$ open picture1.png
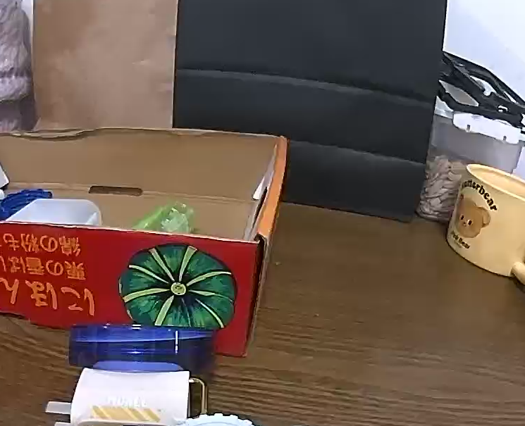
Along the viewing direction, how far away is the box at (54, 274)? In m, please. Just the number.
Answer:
0.204
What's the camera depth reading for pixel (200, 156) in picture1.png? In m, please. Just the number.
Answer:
0.406
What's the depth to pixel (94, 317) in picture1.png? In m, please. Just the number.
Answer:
0.215
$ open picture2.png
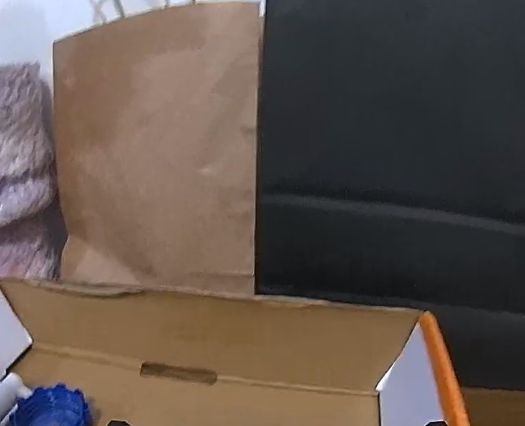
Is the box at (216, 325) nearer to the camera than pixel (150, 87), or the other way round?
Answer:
box at (216, 325)
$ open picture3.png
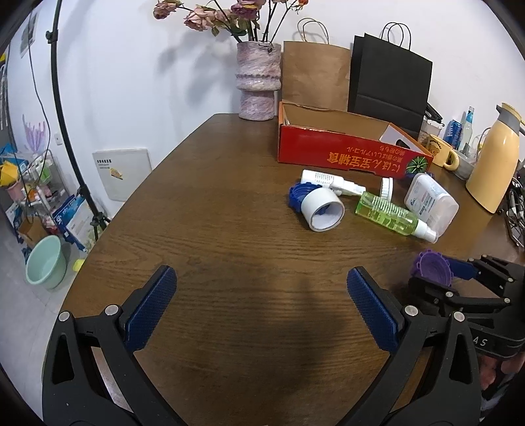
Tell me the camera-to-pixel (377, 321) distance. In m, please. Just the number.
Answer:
0.068
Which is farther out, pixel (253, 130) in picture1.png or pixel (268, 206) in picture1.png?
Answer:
pixel (253, 130) in picture1.png
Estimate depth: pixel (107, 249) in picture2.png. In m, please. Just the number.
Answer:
0.357
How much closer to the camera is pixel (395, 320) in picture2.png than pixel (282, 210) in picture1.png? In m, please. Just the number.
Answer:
0.184
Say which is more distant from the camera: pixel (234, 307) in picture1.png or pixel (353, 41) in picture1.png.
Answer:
pixel (353, 41) in picture1.png
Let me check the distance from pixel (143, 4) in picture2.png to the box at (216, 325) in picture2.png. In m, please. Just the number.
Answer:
0.300
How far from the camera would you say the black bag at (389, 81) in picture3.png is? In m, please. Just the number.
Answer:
0.408
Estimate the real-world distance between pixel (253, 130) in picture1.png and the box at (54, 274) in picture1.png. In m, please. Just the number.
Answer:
0.264
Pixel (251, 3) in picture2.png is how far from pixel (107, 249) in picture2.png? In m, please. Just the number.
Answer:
0.239
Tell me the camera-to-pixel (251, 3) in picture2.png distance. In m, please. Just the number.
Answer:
0.291
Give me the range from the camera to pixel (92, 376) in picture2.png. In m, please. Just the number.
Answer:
0.271
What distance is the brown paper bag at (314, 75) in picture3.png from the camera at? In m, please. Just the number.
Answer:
0.479
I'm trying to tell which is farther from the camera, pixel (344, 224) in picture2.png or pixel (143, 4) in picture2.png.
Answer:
pixel (143, 4) in picture2.png
